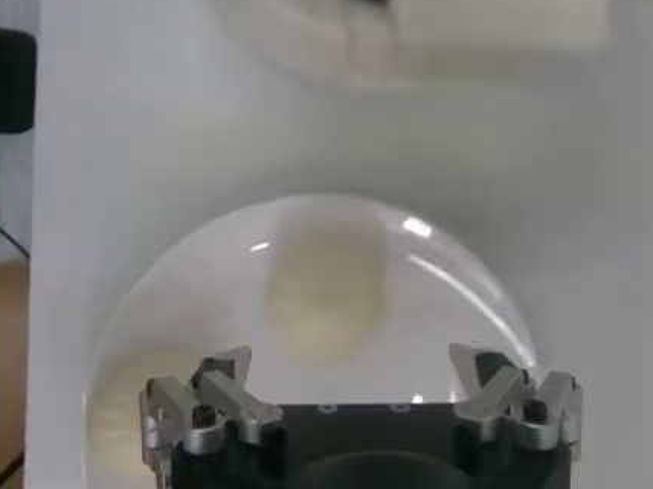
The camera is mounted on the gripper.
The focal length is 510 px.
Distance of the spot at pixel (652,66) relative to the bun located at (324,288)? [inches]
Around 11.6 in, point to point.
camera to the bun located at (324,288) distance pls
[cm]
It's 34.9 cm away.
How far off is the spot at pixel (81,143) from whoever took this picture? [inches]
Its depth is about 13.9 in.
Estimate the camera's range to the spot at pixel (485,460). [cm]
The spot at pixel (485,460) sits about 13.9 cm away.
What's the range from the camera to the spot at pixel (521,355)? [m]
Somewhere near 0.350 m.
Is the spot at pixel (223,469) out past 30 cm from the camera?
No.
